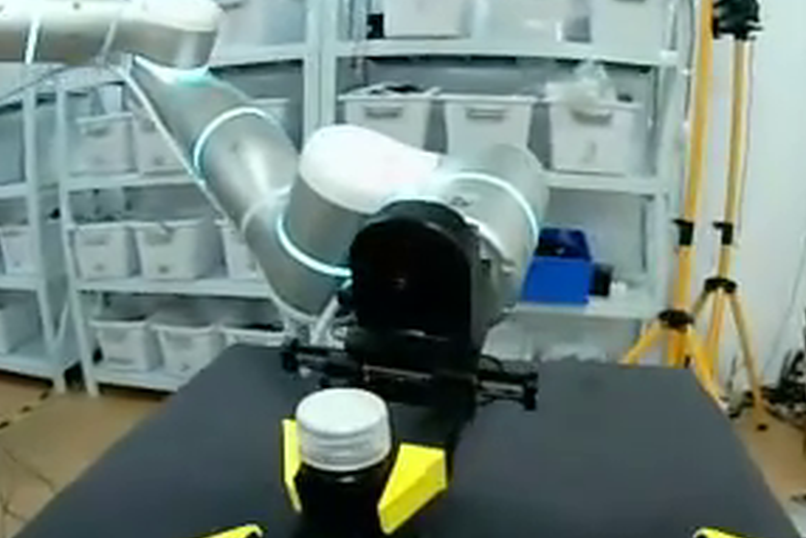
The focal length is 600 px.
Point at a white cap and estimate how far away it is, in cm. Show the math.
Location: (342, 423)
Edges: (300, 430), (390, 430)
Size in pixels = 390 - 300 = 90 px
Actual size ~ 3.8 cm
Depth = focal length * actual size / size in pixels = 600 * 3.8 / 90 = 25.3 cm
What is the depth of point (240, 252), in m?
2.001
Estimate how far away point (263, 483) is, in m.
0.524
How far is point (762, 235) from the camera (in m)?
2.319
